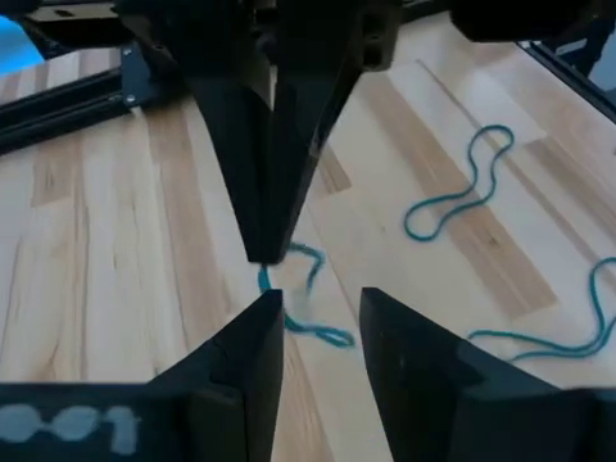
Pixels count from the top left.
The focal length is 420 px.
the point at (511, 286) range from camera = 0.297 m
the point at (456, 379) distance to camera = 0.063 m
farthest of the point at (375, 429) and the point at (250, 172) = the point at (375, 429)
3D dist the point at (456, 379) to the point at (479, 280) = 0.260 m
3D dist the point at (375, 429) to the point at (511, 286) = 0.137 m
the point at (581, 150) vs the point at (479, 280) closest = the point at (479, 280)
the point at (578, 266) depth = 0.299 m
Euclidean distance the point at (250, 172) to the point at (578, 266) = 0.276 m
